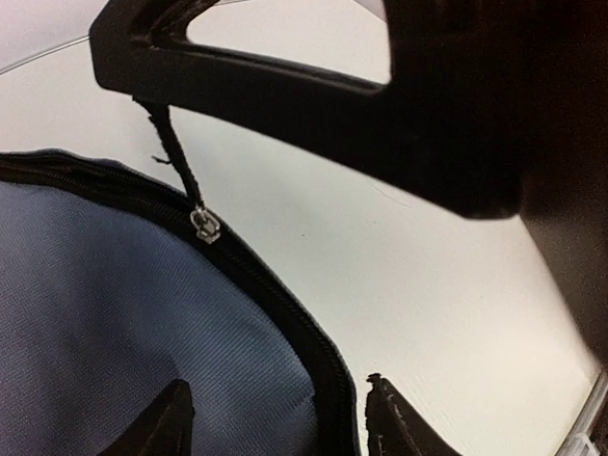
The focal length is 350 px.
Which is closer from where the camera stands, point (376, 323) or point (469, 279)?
point (376, 323)

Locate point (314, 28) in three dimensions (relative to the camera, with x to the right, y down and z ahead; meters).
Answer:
(0.018, -0.292, 0.463)

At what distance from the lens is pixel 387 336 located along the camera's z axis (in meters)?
0.259

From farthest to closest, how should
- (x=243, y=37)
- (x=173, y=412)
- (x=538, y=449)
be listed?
(x=243, y=37) > (x=538, y=449) > (x=173, y=412)

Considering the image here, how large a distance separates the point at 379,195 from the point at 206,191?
0.158 m

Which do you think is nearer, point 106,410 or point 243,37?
point 106,410

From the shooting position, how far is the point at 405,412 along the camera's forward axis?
0.250 ft

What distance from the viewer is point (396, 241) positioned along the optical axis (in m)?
0.303

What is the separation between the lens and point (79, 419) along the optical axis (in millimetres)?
87

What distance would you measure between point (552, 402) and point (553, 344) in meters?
0.059

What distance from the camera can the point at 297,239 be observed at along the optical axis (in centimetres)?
28.5

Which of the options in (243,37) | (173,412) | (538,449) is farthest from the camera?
(243,37)

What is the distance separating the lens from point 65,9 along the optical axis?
0.345m

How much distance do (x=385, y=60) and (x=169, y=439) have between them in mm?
499

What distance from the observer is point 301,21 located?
46.8 centimetres

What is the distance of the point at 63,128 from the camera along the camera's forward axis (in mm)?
293

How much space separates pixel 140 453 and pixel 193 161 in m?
0.278

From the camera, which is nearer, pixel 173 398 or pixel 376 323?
pixel 173 398

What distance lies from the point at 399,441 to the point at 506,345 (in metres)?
0.265

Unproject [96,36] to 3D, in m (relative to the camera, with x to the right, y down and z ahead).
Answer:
(-0.042, -0.039, 0.056)

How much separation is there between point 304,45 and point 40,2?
1.235ft

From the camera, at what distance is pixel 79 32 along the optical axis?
1.273 feet

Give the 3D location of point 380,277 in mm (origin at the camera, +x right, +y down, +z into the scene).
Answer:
(63, 41, 283)
